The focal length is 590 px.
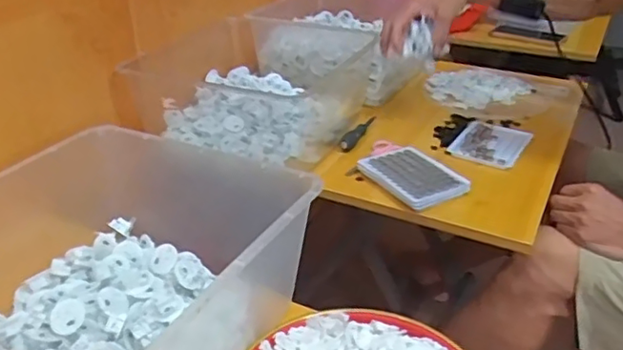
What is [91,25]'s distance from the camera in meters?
0.778

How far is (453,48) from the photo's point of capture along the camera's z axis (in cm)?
135.2

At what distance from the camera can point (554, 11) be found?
0.926 metres

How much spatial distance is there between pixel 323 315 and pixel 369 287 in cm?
57.4

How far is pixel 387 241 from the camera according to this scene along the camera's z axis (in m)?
1.296

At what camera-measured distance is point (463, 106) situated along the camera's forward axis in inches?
40.09

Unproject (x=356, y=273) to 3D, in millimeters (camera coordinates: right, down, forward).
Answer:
(84, 184, 1110)

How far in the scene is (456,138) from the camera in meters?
0.916

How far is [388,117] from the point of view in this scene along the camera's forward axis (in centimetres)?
101.6

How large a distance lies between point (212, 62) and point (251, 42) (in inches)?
3.33

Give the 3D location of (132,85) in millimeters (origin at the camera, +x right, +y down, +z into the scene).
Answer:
(-253, -126, 825)

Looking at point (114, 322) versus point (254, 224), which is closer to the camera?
point (114, 322)

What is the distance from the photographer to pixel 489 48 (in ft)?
4.418

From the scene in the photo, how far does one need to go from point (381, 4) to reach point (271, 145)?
450mm

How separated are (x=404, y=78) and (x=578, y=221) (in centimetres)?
40.6

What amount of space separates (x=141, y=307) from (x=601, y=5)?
789 millimetres

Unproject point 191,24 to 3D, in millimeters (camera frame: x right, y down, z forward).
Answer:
(-215, -270, 1049)

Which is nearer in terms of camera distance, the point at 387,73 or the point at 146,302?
the point at 146,302

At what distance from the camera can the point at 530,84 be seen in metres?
1.107

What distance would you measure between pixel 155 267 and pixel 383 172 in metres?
0.342

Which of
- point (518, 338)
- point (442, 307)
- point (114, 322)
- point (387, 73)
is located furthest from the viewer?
point (442, 307)

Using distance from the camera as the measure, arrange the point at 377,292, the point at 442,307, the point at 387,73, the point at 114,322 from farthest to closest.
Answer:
the point at 442,307 > the point at 377,292 > the point at 387,73 > the point at 114,322

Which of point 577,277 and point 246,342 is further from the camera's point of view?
point 577,277
